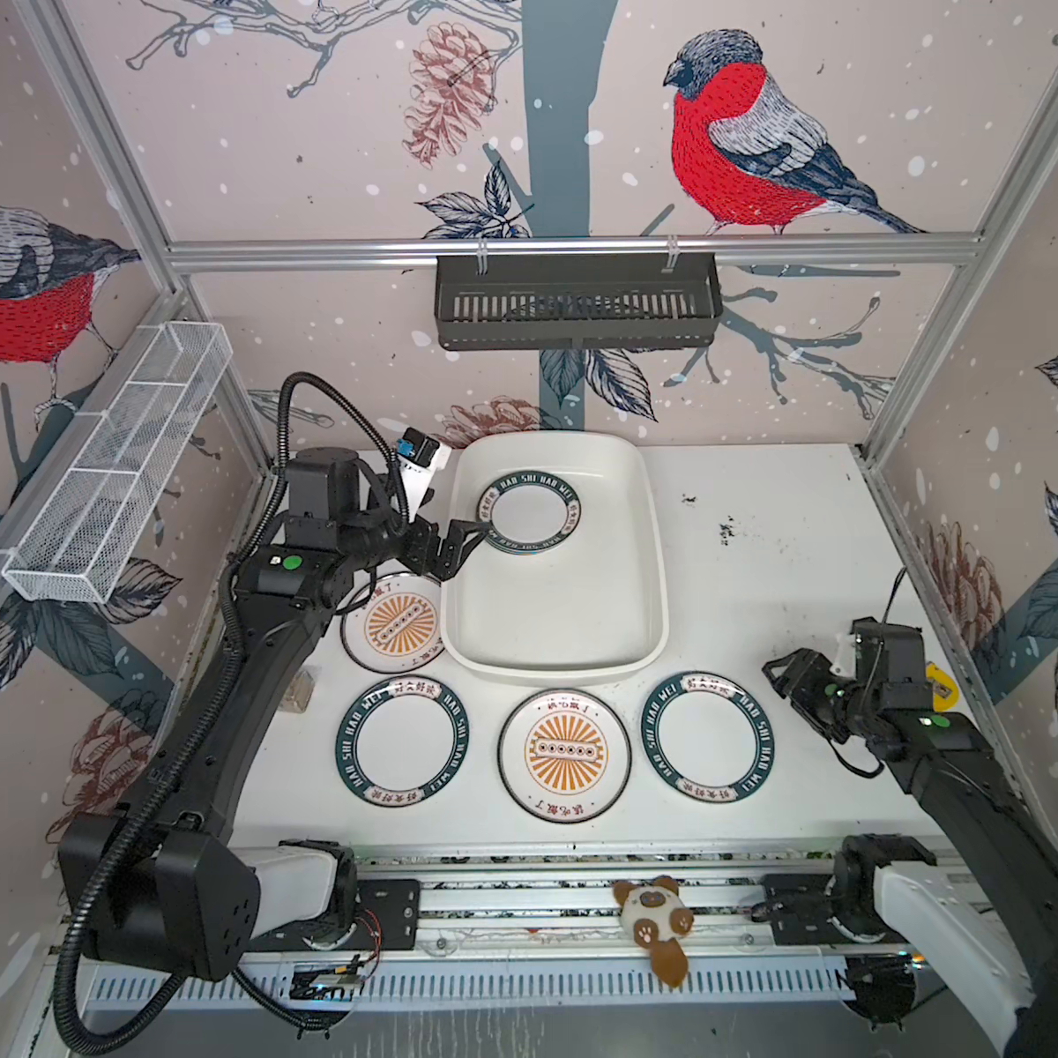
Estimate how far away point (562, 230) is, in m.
0.95
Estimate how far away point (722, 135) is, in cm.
85.8
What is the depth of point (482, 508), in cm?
111.6
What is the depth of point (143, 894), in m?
0.42
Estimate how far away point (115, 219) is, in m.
0.88
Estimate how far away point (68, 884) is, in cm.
39.9
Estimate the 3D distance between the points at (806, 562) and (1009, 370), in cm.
39.6
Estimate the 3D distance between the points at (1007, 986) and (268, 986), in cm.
71.2
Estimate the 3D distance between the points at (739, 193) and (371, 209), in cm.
52.4
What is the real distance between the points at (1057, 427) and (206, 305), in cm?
122.0
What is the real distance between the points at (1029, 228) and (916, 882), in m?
0.85
